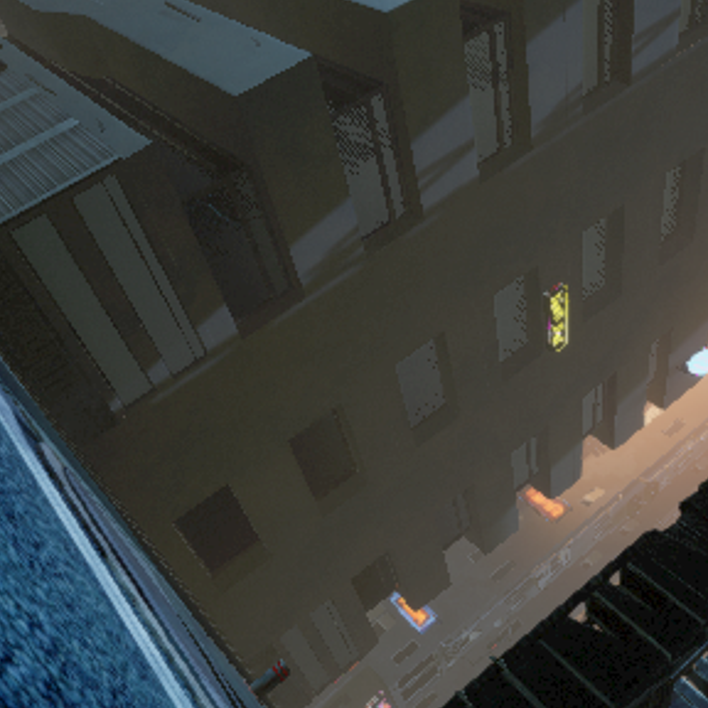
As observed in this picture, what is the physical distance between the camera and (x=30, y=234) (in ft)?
39.0

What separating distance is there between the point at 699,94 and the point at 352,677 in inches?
1043

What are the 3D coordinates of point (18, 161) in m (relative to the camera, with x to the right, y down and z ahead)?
(-5.17, -2.88, 12.81)

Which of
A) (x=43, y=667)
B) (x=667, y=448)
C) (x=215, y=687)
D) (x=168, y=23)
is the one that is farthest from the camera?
(x=667, y=448)

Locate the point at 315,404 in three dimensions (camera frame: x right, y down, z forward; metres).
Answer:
(-0.81, 1.17, 16.96)

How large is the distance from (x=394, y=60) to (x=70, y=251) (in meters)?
6.38

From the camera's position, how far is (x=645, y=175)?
20215 millimetres

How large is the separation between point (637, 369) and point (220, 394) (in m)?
15.2

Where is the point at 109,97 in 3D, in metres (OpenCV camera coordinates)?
(-5.00, -5.13, 17.14)

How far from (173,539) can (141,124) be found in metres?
8.31

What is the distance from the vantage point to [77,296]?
12.7 meters

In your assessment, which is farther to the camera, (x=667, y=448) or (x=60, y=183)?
(x=667, y=448)

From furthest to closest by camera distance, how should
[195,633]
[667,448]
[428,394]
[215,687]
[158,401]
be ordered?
[667,448]
[428,394]
[158,401]
[195,633]
[215,687]

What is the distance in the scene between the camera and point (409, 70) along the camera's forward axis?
14520 millimetres

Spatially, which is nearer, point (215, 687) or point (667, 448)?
point (215, 687)

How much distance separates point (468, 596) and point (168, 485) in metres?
23.5

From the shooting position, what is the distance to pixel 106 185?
1224 centimetres

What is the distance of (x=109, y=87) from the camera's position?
17686mm

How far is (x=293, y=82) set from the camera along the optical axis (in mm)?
13270

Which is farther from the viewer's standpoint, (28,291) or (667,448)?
(667,448)

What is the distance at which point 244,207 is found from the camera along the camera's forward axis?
14.3 meters

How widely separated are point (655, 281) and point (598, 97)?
6.80 metres

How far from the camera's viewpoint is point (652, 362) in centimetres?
2648
